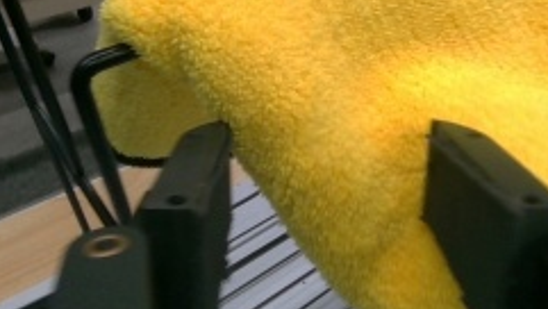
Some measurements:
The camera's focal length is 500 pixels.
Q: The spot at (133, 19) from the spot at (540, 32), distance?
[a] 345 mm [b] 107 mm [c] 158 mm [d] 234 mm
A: [b]
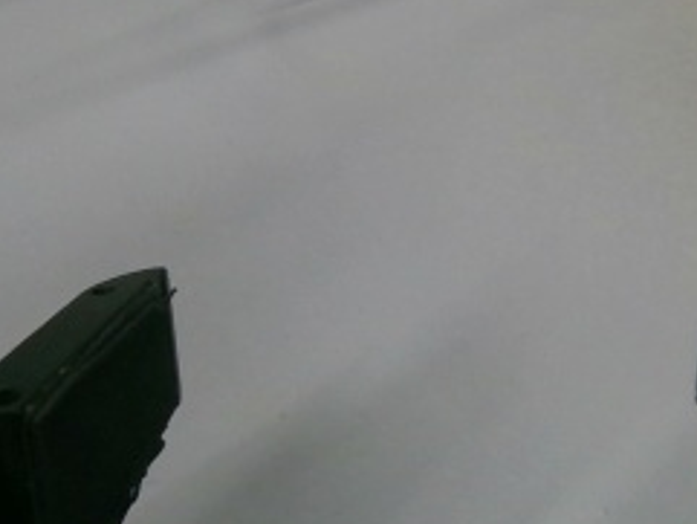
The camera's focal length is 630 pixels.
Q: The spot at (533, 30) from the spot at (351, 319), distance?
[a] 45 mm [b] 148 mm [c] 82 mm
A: [b]
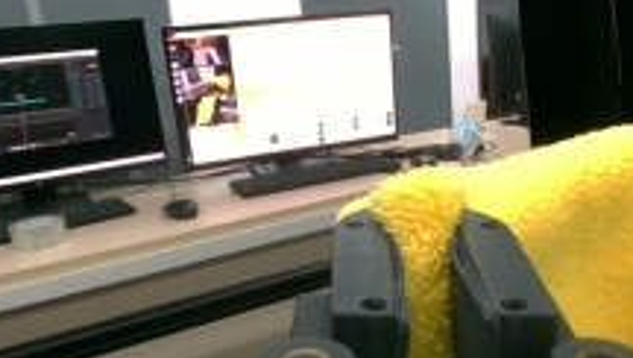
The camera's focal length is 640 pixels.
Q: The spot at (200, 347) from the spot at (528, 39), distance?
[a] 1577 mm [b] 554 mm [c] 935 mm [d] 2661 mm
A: [c]
